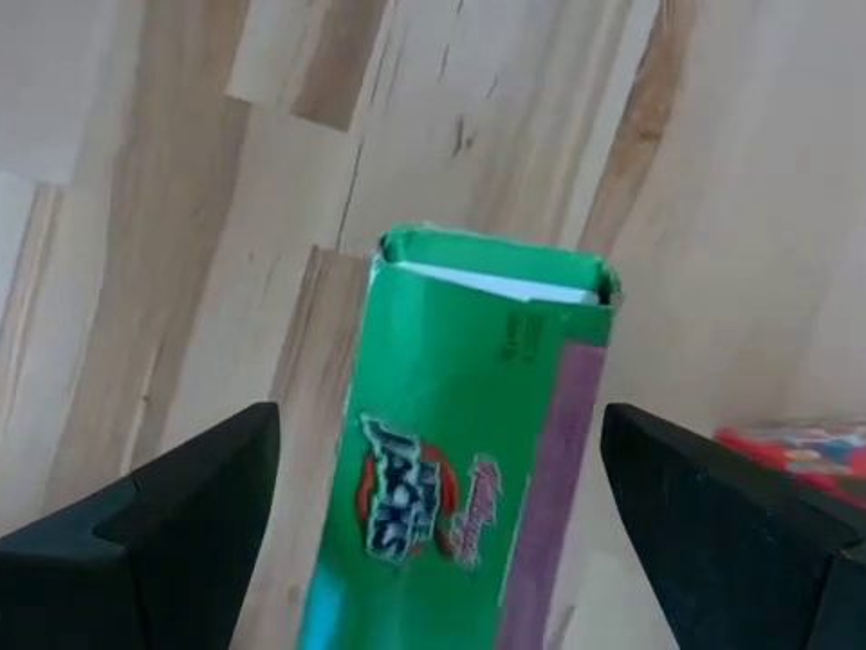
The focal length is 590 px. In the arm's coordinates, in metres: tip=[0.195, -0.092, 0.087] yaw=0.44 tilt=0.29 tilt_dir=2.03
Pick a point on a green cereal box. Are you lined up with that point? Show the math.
Green cereal box: pixel (464, 472)
Spot straight below the gripper: (449, 432)
Offset right in the picture: about 0.000 m
Offset up in the picture: about 0.000 m
Picture right, in the arm's axes = (cos(yaw), sin(yaw)) = (cos(0.44), sin(0.44)) = (0.905, 0.426)
Picture up, in the arm's axes = (-sin(yaw), cos(yaw)) = (-0.426, 0.905)
Move = offset right * picture right + offset up * picture up = 0.000 * (0.905, 0.426) + 0.000 * (-0.426, 0.905) = (0.000, 0.000) m
Goal = tip + move = (0.195, -0.092) + (0.000, 0.000) = (0.195, -0.092) m
Length of the move = sqrt(0.000^2 + 0.000^2) = 0.000 m
Lined up (within 0.02 m)? 0.000 < 0.02, so yes
